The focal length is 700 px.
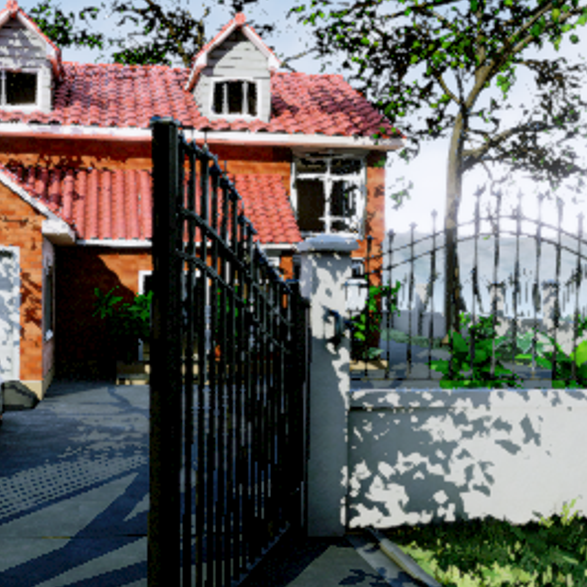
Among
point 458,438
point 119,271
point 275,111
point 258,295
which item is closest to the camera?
point 258,295

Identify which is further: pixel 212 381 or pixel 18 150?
pixel 18 150

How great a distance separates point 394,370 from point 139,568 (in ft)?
49.5

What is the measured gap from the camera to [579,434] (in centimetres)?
697

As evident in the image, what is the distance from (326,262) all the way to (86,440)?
503 centimetres

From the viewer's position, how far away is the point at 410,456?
257 inches

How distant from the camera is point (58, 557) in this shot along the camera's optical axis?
17.1 ft

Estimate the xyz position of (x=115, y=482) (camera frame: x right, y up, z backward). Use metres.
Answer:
(-1.97, -2.06, -7.39)

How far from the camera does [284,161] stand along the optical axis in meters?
20.1

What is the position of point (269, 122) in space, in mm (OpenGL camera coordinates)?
(-827, 4764, -19996)

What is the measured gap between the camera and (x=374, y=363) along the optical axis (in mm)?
19827

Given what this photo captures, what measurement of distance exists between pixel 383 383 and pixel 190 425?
43.7ft

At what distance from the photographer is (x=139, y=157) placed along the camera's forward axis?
19005 millimetres

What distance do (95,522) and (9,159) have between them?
571 inches

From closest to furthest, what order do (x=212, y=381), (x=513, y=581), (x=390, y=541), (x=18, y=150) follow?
(x=212, y=381)
(x=513, y=581)
(x=390, y=541)
(x=18, y=150)

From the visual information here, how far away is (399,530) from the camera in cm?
646

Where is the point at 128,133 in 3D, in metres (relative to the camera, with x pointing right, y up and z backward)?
(-4.44, 4.23, -18.31)

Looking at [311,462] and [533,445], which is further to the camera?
[533,445]

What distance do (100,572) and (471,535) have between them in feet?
11.1

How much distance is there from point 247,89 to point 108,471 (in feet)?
47.6

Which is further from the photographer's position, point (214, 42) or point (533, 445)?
point (214, 42)

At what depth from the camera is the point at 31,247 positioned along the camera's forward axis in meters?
12.6

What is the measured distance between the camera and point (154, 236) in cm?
346
